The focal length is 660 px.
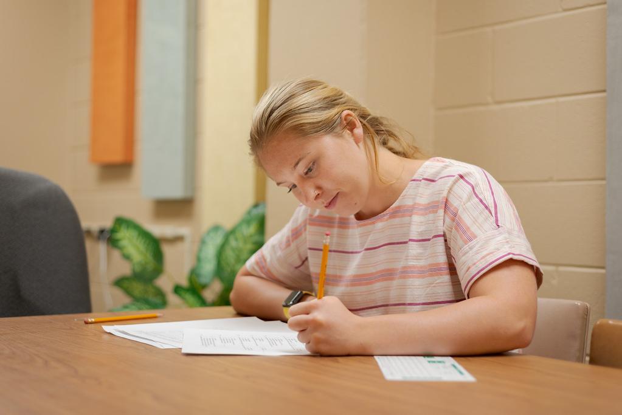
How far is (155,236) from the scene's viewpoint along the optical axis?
3449 millimetres

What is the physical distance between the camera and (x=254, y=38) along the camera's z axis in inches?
111

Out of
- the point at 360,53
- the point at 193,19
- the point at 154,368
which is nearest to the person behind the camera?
the point at 154,368

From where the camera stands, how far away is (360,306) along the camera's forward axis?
5.01 feet

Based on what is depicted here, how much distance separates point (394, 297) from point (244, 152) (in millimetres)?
1586

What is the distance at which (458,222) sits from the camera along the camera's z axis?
1282 mm

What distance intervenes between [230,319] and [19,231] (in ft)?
2.02

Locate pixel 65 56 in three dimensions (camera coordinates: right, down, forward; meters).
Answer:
(-1.51, -0.93, 4.08)

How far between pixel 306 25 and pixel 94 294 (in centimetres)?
226

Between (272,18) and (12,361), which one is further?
(272,18)

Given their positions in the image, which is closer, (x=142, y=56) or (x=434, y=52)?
(x=434, y=52)

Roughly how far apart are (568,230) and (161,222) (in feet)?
7.04

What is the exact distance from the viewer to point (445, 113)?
90.6 inches

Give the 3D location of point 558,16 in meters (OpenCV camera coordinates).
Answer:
(0.75, -0.58, 2.00)

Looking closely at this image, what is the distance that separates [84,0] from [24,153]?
3.29 ft

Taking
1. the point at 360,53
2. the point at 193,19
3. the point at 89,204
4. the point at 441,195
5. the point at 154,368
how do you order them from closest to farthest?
the point at 154,368, the point at 441,195, the point at 360,53, the point at 193,19, the point at 89,204

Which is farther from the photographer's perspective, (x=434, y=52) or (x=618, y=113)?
(x=434, y=52)

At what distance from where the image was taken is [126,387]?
0.81 meters

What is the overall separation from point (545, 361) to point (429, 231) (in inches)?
17.5

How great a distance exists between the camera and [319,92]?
1445mm

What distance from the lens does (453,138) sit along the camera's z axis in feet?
7.47

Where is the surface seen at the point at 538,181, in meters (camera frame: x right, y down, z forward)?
(0.70, -0.08, 2.04)

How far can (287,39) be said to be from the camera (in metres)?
2.45
